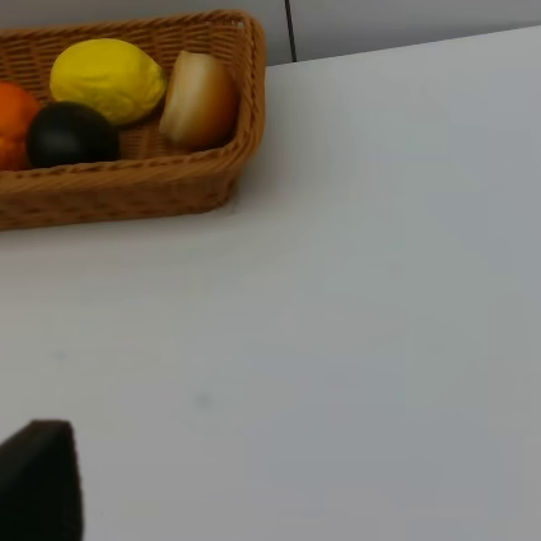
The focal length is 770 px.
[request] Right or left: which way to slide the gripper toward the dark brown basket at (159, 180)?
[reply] Left
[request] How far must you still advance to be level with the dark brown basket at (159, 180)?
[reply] Approx. 379 mm
